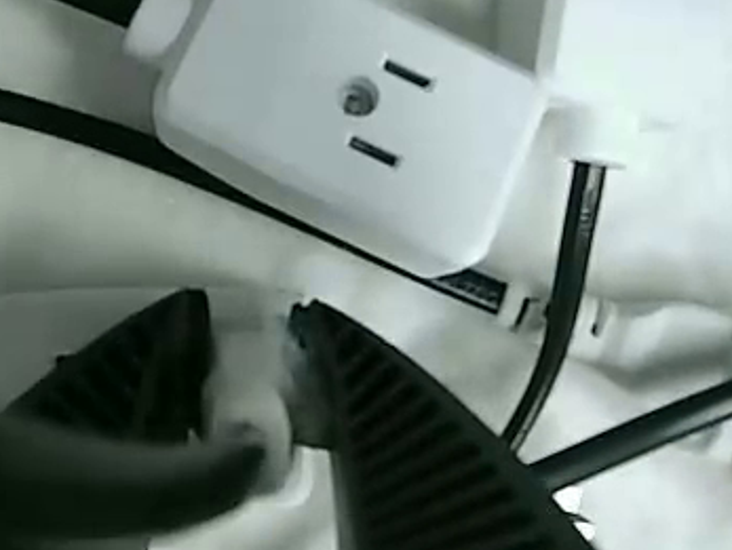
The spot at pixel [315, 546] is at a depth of 142 millimetres.
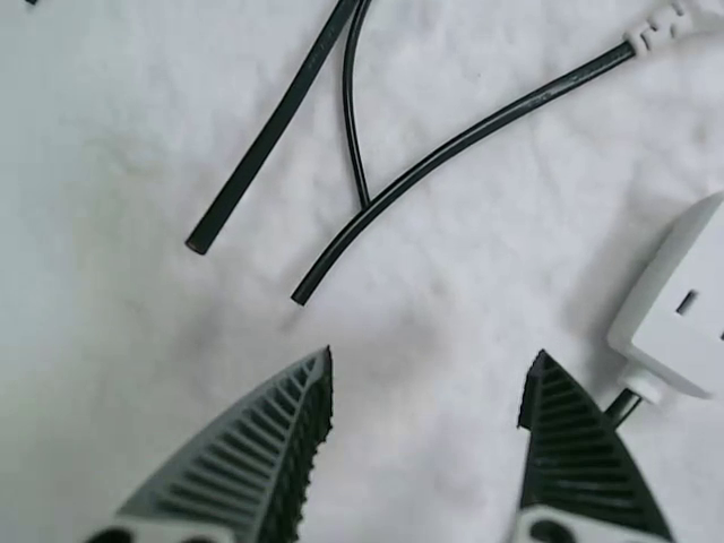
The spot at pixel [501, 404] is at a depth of 154 millimetres.
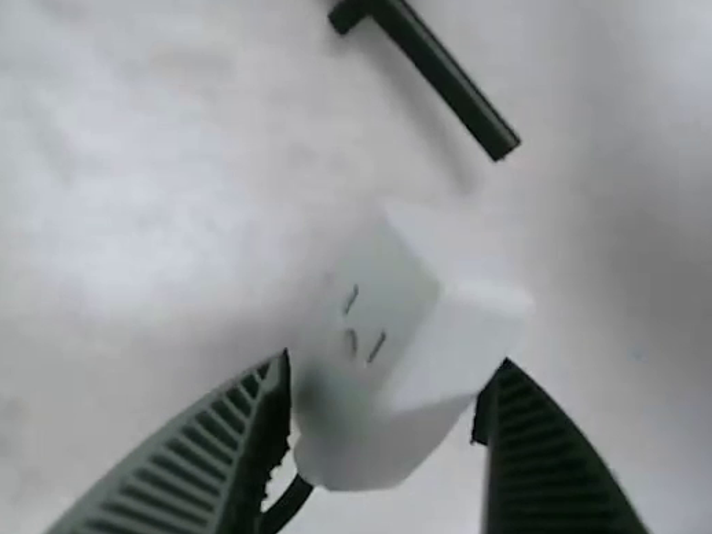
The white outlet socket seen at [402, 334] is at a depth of 98 millimetres.
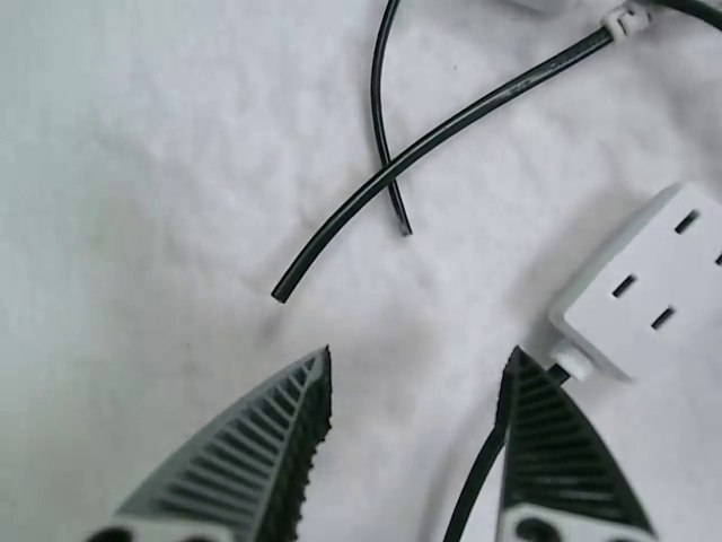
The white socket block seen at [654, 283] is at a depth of 140 millimetres.
